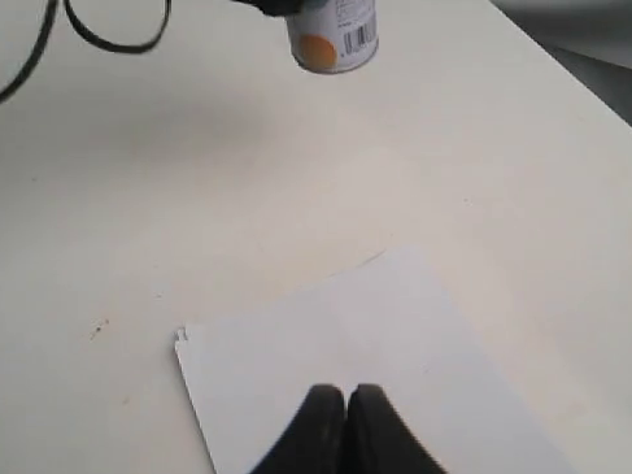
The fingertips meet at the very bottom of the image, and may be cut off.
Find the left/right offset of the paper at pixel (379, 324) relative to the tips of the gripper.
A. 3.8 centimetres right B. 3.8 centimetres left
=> A
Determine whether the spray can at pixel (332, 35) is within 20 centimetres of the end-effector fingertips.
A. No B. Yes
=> A
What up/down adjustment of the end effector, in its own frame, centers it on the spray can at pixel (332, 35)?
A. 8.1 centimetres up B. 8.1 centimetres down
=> A
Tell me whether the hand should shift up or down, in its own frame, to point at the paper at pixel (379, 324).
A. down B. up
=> A
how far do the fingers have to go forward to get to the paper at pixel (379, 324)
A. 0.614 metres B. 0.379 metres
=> B
